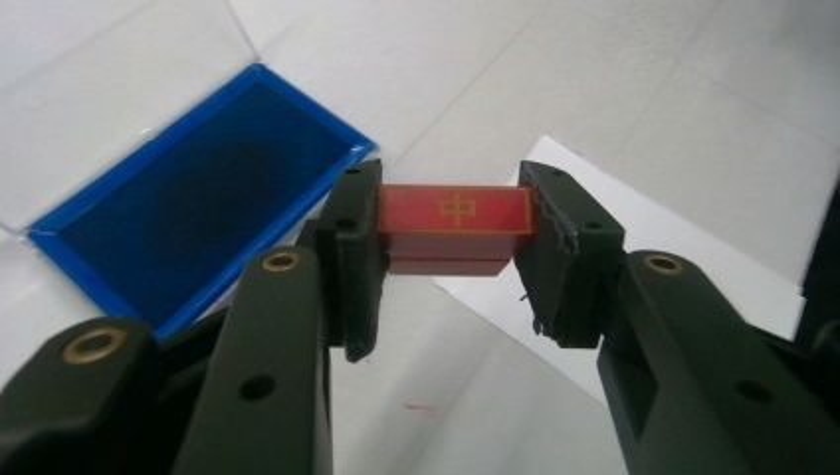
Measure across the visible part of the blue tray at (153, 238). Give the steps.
Physical span ≈ 13.1 cm
Opposite edges: (89, 296), (300, 93)
Span in pixels = sqrt((300 - 89)^2 + (296 - 93)^2) = 293 px
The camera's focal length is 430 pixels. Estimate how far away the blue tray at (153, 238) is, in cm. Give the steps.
Distance from the camera = focal length * physical span / span in pixels = 430 * 13.1 / 293 = 19.2 cm
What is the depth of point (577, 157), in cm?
23.3
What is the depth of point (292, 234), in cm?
19.2
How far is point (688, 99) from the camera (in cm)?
25.8
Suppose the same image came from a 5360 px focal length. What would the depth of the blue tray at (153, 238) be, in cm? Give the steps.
Distance from the camera = focal length * physical span / span in pixels = 5360 * 13.1 / 293 = 239.6 cm
